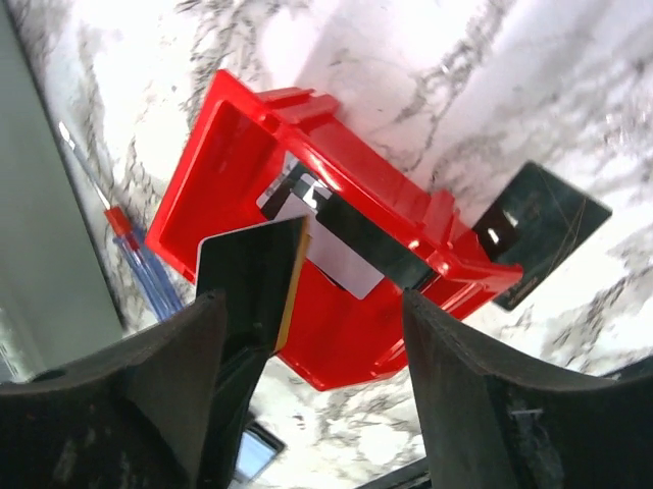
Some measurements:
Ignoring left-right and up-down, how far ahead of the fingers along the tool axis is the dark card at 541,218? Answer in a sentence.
The axial distance from the jaws to the dark card at 541,218 is 7.8 centimeters.

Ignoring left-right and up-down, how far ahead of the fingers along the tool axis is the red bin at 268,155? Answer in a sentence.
The axial distance from the jaws to the red bin at 268,155 is 14.2 centimeters.

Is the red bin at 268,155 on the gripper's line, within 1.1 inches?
no

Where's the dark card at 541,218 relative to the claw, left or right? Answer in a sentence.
Relative to the gripper, the dark card at 541,218 is on the right.

